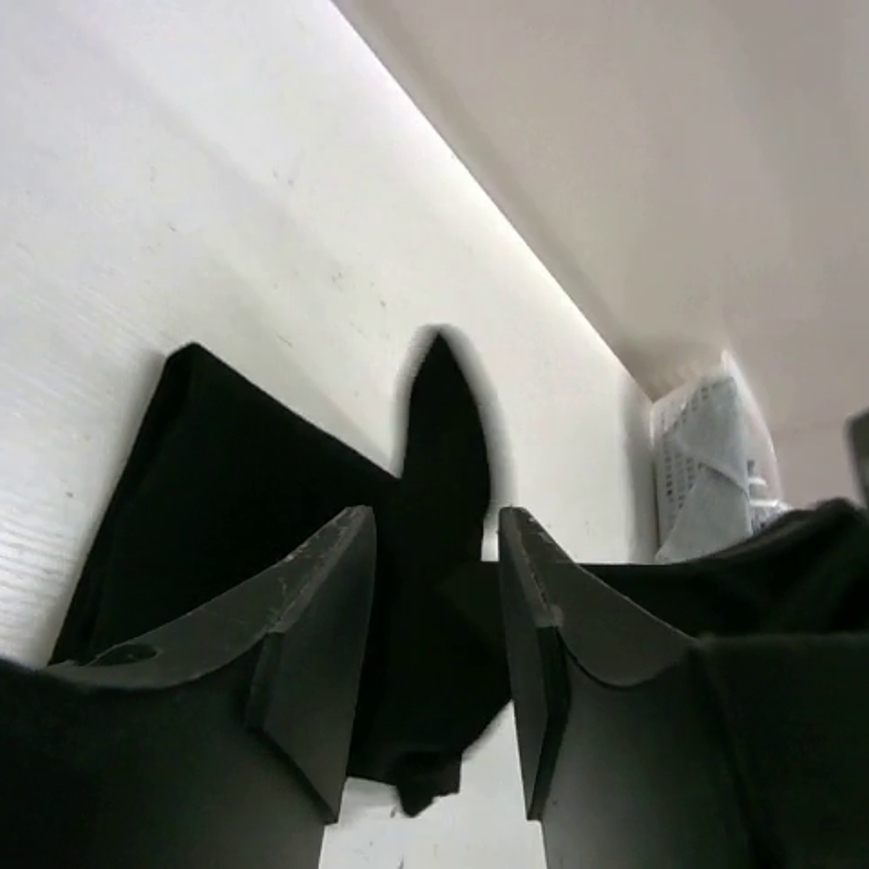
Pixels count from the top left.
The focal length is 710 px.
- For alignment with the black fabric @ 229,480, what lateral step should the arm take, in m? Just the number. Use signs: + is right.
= -0.097
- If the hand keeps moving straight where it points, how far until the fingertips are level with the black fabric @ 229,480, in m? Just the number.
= 0.107
